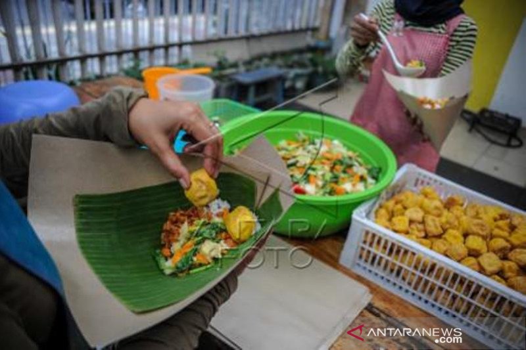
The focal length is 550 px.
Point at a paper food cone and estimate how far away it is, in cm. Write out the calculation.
Location: (112, 176)
Edges: (45, 245), (280, 159)
Size in the image = √((280 − 45)² + (245 − 159)²) = 250 px
Physical size ≈ 34.1 cm
Distance = focal length × physical size ÷ size in the image = 550 × 34.1 ÷ 250 = 75.0 cm
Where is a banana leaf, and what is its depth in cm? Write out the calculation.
Location: (139, 238)
Edges: (83, 255), (281, 210)
Size in the image = √((281 − 83)² + (255 − 210)²) = 203 px
Physical size ≈ 28.0 cm
Distance = focal length × physical size ÷ size in the image = 550 × 28.0 ÷ 203 = 75.9 cm
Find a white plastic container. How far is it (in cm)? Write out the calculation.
Location: (186, 87)
Edges: (157, 87), (214, 88)
Size in the image = √((214 − 157)² + (88 − 87)²) = 57 px
Physical size ≈ 14.5 cm
Distance = focal length × physical size ÷ size in the image = 550 × 14.5 ÷ 57 = 139.9 cm
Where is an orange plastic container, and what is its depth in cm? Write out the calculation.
Location: (163, 71)
Edges: (144, 83), (210, 67)
Size in the image = √((210 − 144)² + (83 − 67)²) = 68 px
Physical size ≈ 18.2 cm
Distance = focal length × physical size ÷ size in the image = 550 × 18.2 ÷ 68 = 147.2 cm
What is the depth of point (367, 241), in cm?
86.1
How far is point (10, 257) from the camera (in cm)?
59.4
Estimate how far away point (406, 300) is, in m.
0.837
